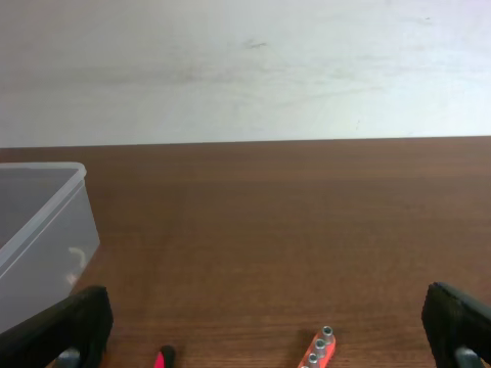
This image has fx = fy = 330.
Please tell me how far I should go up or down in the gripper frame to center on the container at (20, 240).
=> 2.8 inches down.
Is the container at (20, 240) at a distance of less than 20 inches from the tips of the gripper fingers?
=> Yes.
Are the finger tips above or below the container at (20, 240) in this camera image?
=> Below.
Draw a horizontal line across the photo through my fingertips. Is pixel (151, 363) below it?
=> Yes.
